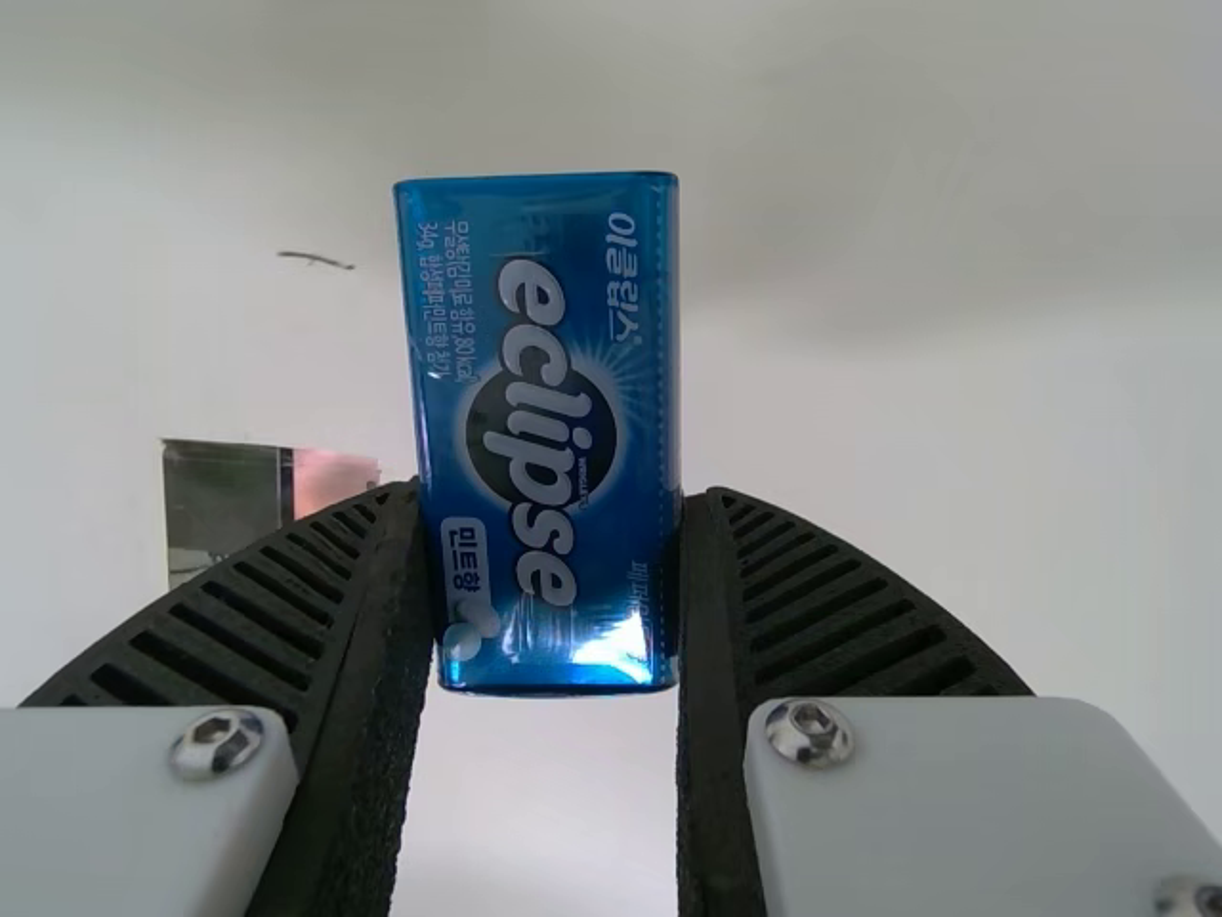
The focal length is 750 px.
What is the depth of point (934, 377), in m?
0.198
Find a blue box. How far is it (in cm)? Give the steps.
Location: (541, 277)
Edge pixels: (536, 177), (552, 693)
Apparent size = sqrt((552 - 536)^2 + (693 - 177)^2) = 516 px
Real size ≈ 7.1 cm
Depth = focal length * real size / apparent size = 750 * 7.1 / 516 = 10.3 cm
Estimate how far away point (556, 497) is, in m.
0.104
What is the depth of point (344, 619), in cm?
8.5
